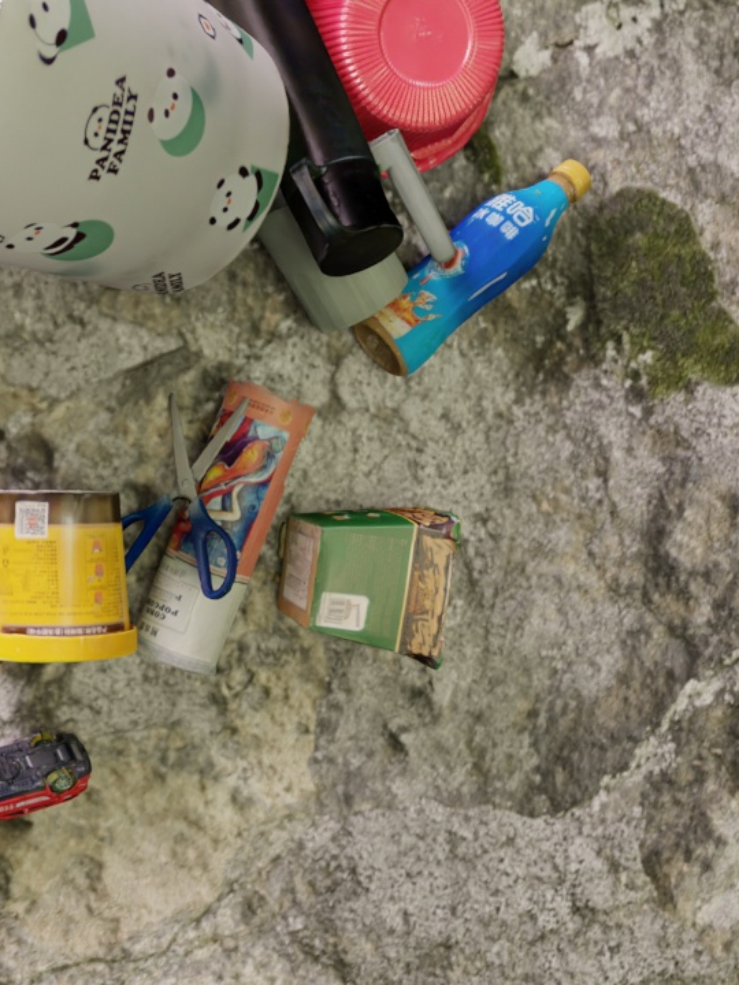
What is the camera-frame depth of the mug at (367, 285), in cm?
91.5
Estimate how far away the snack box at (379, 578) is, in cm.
95.8
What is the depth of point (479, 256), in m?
0.94
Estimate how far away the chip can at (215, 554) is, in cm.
93.8
